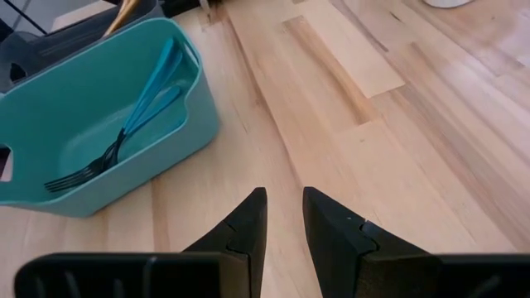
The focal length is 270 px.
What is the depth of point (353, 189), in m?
0.22
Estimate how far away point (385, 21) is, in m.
0.32
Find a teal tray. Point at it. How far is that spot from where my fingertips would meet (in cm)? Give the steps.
Where the fingertips would meet: at (288, 196), depth ≈ 10.9 cm
Teal tray: at (108, 116), depth ≈ 32.5 cm
Ahead = object depth - fingertip depth = 32.5 - 10.9 = 21.6 cm
Right of the fingertips ≈ -19.8 cm
Down from the fingertips ≈ -6.1 cm
Straight-line distance = √(ahead² + right² + down²) = √(21.6² + (-19.8)² + (-6.1)²) = 29.9 cm
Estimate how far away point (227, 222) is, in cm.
7.3
